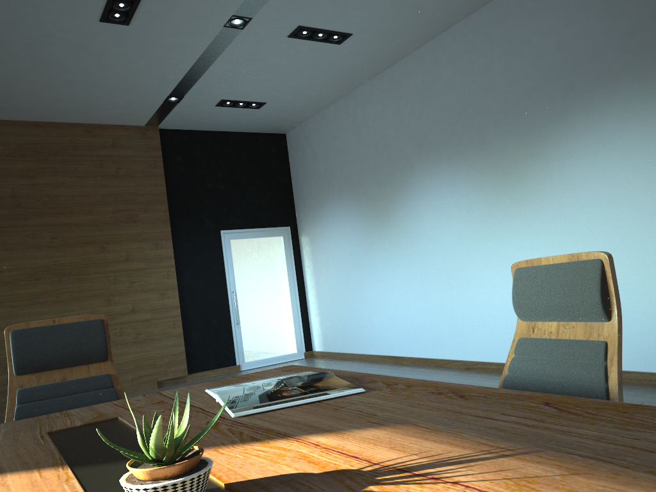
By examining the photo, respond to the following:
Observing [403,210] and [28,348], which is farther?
[403,210]

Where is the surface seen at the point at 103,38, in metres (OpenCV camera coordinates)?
(-2.13, -2.22, 5.38)

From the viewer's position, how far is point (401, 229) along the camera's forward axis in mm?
7108

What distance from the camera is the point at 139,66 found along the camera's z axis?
611 cm

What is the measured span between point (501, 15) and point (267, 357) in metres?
5.76

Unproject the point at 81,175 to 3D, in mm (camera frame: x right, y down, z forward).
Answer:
(-3305, -1290, 7595)

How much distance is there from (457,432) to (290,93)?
6.97 meters

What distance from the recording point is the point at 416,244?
6909 millimetres

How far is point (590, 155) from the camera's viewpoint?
488cm

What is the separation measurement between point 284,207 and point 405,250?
2874mm

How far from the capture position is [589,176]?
4.91 metres

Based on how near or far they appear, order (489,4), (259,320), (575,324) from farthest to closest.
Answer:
1. (259,320)
2. (489,4)
3. (575,324)

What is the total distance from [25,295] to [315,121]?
4.68 metres

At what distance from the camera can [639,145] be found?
4522 mm

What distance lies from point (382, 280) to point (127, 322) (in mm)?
3505

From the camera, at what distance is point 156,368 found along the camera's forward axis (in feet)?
25.9

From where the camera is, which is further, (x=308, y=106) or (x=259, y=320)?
(x=259, y=320)

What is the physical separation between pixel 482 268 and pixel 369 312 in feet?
7.19

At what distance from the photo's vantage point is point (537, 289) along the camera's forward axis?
1.84m

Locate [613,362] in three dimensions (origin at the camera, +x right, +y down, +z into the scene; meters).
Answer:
(0.80, 0.25, 1.59)

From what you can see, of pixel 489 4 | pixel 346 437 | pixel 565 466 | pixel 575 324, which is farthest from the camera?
pixel 489 4

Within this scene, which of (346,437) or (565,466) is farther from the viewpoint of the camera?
(346,437)

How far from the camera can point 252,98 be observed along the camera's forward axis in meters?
7.55
